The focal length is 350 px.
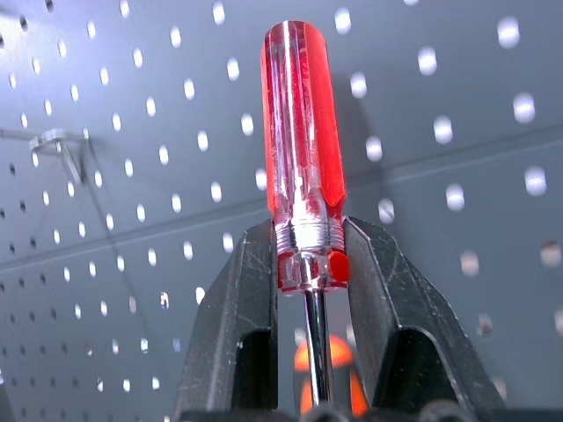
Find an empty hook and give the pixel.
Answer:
(57, 141)

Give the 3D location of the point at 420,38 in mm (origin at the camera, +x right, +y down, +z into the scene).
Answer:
(51, -63, 124)

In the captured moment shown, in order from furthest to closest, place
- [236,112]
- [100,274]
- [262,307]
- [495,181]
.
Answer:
[100,274]
[236,112]
[495,181]
[262,307]

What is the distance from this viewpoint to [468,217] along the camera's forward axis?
0.126 meters

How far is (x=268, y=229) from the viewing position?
9.7 centimetres

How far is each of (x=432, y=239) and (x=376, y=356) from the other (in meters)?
0.078

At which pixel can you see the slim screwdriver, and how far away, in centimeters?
[303,122], 10.2 centimeters

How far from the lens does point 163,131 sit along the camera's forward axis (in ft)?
0.566

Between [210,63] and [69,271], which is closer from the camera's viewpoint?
[210,63]

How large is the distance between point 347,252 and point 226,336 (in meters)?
0.046

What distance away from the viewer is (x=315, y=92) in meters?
0.105

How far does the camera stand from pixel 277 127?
10.5 cm

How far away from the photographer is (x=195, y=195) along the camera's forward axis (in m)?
0.170

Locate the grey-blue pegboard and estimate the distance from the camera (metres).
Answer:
(456, 105), 0.123 metres

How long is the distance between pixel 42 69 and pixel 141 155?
0.086 meters

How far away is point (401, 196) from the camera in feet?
0.440

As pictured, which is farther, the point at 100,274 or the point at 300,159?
the point at 100,274

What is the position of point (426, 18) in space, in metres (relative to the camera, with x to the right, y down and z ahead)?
(0.052, -0.069, 0.122)

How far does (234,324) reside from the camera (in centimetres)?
6.2

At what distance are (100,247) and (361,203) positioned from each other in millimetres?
151
